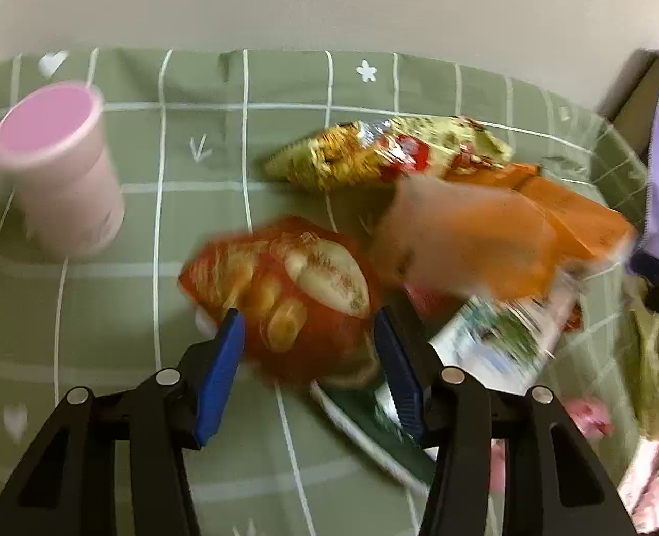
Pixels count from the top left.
Q: What distance separates the spot at pixel (271, 208) from the camera? I need it in millimetres. Answer in a sentence.
A: It's roughly 163 mm from the lens.
Q: Judge whether the spot at pixel (221, 288) lies more than 190 mm away from the camera. True or false?
A: False
Q: dist the spot at pixel (214, 296) to the spot at pixel (345, 178)? I need it in millimetres. Tell me briefly.
A: About 86 mm.
